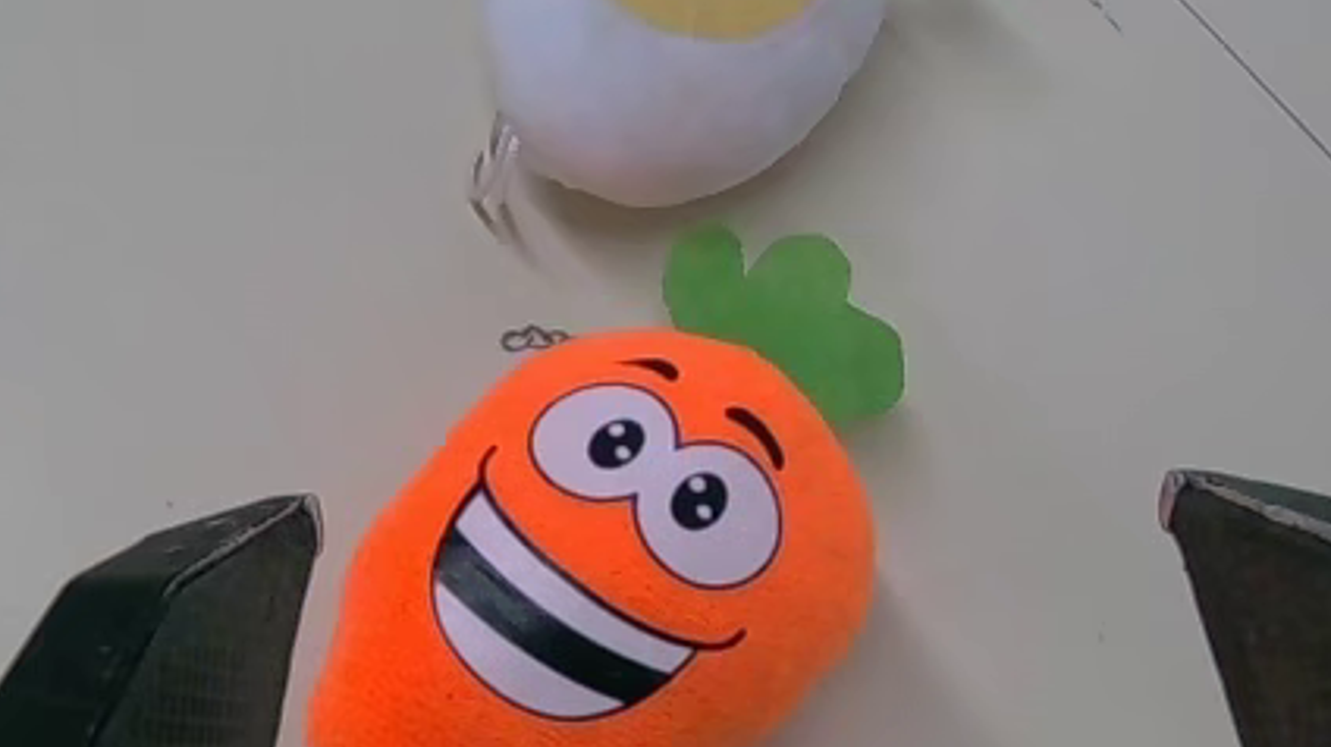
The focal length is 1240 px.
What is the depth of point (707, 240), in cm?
21.1
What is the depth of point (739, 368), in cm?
17.3
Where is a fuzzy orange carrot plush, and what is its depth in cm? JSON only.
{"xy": [607, 601], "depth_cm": 15.2}
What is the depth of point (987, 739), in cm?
20.1
